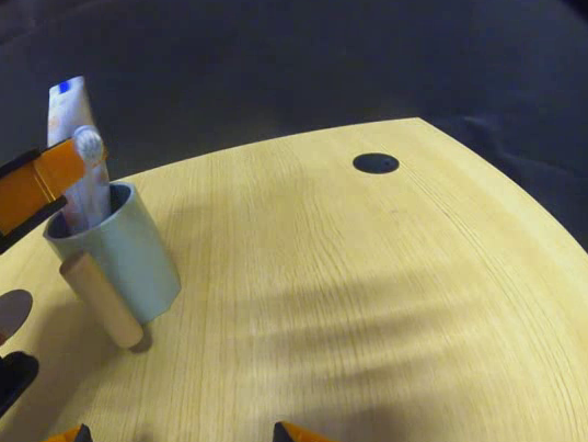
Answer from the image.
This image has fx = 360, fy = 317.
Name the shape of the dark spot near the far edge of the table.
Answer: Round, like an oval
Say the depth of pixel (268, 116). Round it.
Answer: 19 in
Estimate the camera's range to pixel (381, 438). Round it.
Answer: 6 in
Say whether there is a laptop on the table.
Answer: No, there isn't
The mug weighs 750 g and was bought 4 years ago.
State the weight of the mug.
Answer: The mug weighs 750 g.
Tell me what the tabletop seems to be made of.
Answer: It seems to be made of light wood or a wood-look laminate.
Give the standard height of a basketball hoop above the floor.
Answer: 10 feet (about 3.05 m)
